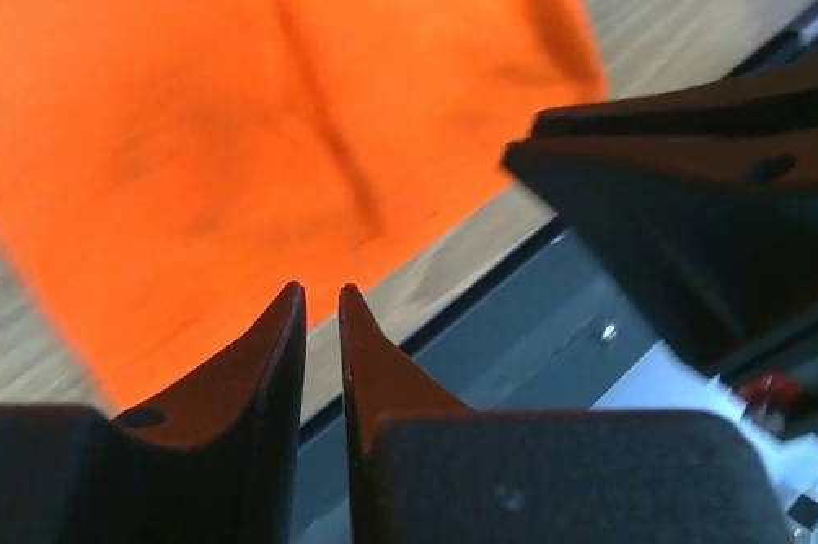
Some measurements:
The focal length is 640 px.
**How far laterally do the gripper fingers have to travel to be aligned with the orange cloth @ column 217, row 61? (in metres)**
0.031 m to the left, more or less.

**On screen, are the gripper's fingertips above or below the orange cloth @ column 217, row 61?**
In the shot, the gripper's fingertips are below the orange cloth @ column 217, row 61.

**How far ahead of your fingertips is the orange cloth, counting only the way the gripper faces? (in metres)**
About 0.071 m.

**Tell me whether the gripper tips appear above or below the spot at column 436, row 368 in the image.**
The gripper tips appear above the spot at column 436, row 368 in the image.

